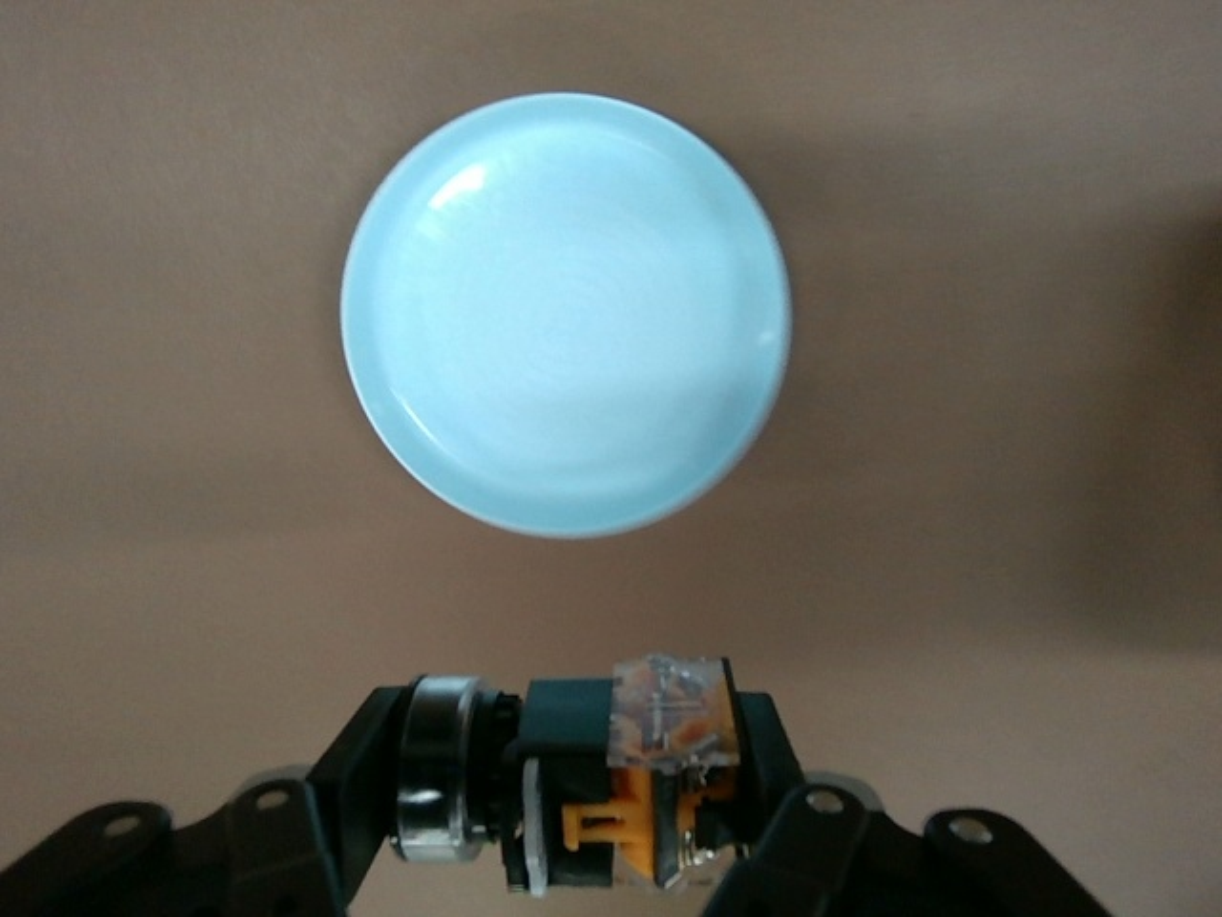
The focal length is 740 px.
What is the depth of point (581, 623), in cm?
38.5
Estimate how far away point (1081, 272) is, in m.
0.34
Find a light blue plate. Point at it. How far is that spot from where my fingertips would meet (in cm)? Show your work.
Where the fingertips would meet: pixel (570, 746), depth: about 16.4 cm
Light blue plate: pixel (566, 291), depth: about 31.3 cm
Ahead = object depth - fingertip depth = 31.3 - 16.4 = 14.9 cm
Right of the fingertips: about -1.1 cm
Down from the fingertips: about -13.6 cm
Distance = sqrt(ahead^2 + right^2 + down^2) = sqrt(14.9^2 + (-1.1)^2 + (-13.6)^2) = 20.2 cm
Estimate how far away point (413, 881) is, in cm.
44.5
